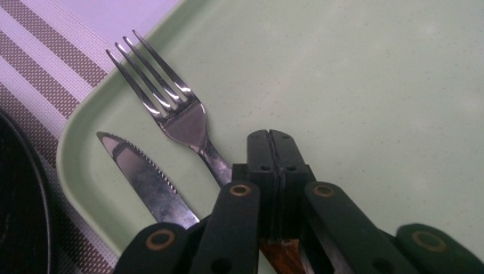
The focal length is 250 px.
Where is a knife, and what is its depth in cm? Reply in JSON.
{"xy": [153, 187], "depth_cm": 11.7}
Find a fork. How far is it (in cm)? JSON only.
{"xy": [182, 122], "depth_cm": 12.4}
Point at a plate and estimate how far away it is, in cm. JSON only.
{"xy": [27, 225], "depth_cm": 10.5}
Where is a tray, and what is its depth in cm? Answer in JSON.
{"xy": [355, 75], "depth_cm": 12.2}
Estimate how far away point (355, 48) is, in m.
0.126
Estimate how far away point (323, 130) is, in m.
0.116
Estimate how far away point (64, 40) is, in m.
0.152
